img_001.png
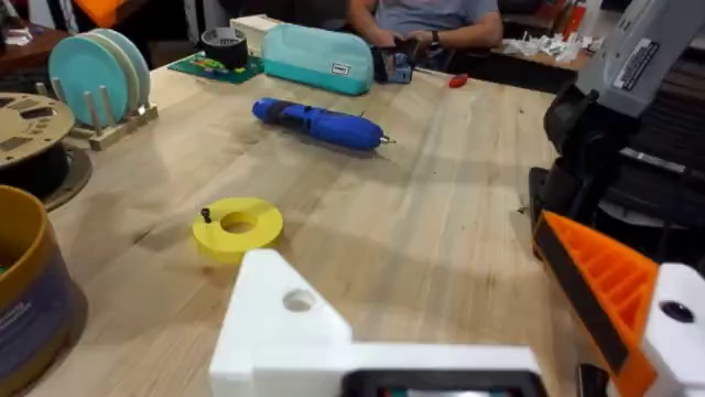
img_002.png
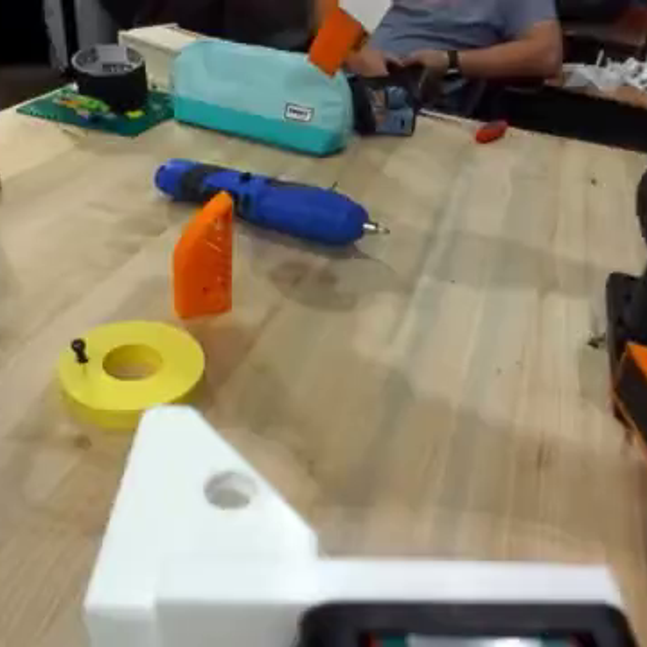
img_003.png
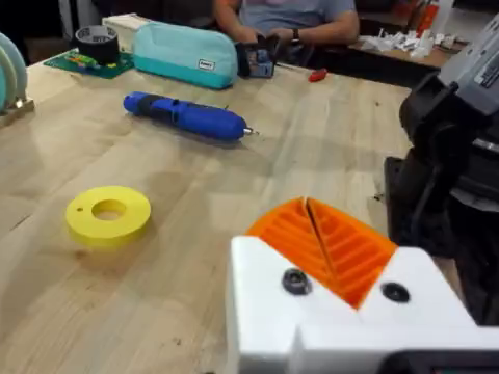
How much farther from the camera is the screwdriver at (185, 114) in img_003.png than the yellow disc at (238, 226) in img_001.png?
15.7 cm
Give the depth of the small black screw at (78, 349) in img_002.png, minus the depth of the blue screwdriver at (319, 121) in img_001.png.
-18.1 cm
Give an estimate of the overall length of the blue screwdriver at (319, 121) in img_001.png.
about 21.2 cm
